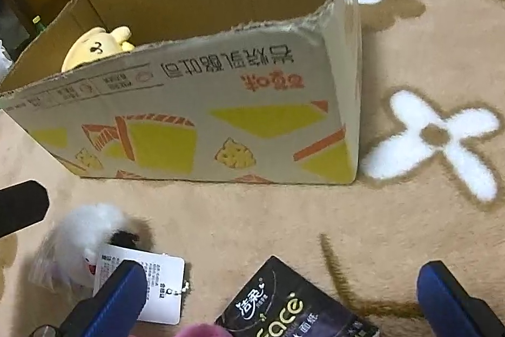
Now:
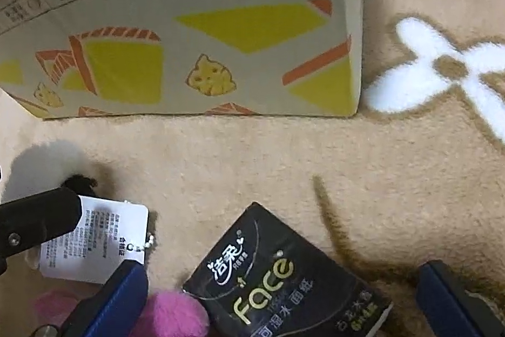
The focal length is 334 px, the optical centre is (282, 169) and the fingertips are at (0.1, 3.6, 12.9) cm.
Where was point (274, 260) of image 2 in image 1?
[288, 300]
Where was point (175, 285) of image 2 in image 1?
[209, 320]
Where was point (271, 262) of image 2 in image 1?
[285, 301]
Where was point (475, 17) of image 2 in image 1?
[460, 84]
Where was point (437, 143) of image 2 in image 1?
[421, 203]
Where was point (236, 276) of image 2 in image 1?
[258, 313]
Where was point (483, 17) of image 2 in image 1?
[467, 84]
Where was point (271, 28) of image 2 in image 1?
[283, 121]
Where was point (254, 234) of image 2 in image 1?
[272, 280]
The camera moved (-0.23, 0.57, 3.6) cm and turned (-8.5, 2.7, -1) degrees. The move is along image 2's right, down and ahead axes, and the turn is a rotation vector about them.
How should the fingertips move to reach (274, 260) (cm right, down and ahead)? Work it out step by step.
Same point in image 1: (288, 300)
Lens distortion: too large to triangulate
Depth ≈ 11.0 cm
Right of the camera = (x - centre x) × depth / focal length = (274 - 282) × 11.0 / 334 = -0.3 cm
Down from the camera = (y - centre y) × depth / focal length = (260 - 169) × 11.0 / 334 = 3.0 cm
Offset = (right, down, depth) - fingertips = (-0.3, 3.0, 11.0) - (0.1, 3.6, 12.9) = (-0.4, -0.6, -1.9) cm
Would the fingertips close on that exact spot? maybe
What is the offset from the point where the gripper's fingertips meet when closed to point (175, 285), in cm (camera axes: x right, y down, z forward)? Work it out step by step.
Same point in image 1: (209, 320)
Lens distortion: too large to triangulate
Depth ≈ 13.7 cm
Right of the camera ≈ -4.7 cm
Down from the camera ≈ 5.2 cm
Offset = (right, down, depth) - fingertips = (-4.7, 5.2, 13.7) - (0.1, 3.6, 12.9) = (-4.8, 1.6, 0.8) cm
Would the fingertips close on that exact spot? maybe
